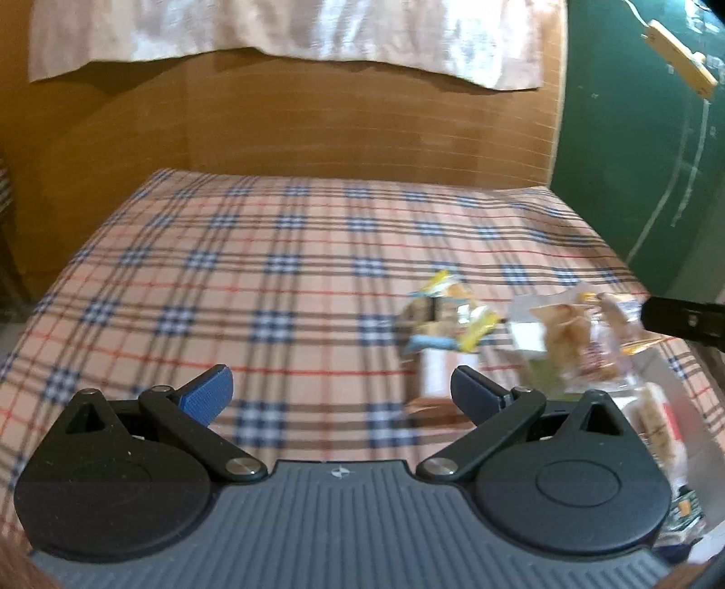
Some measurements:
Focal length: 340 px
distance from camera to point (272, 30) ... 491 mm
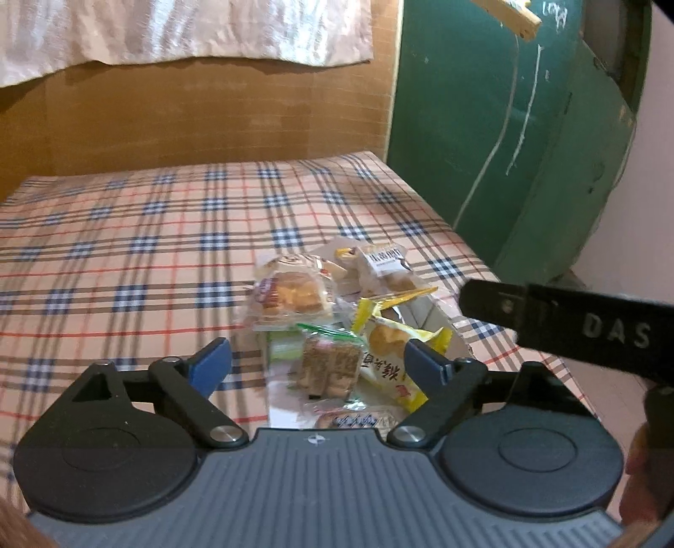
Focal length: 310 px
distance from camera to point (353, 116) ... 841 mm
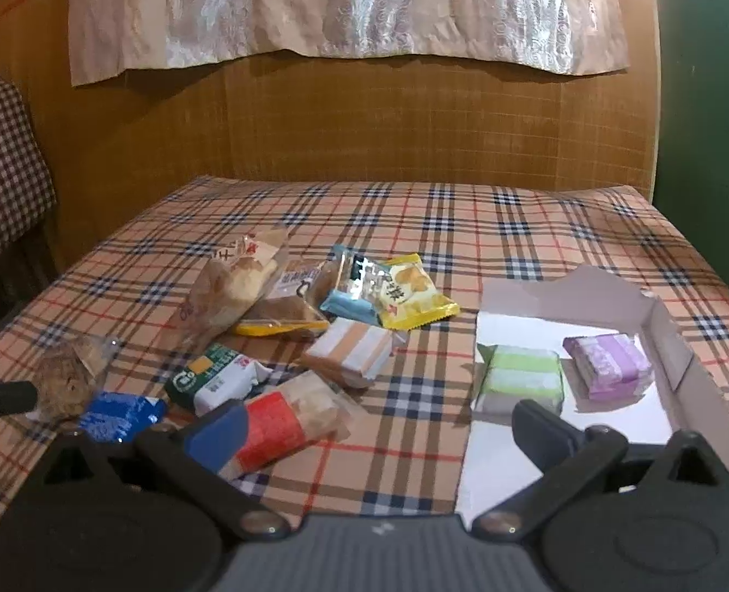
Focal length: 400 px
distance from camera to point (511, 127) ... 704 mm
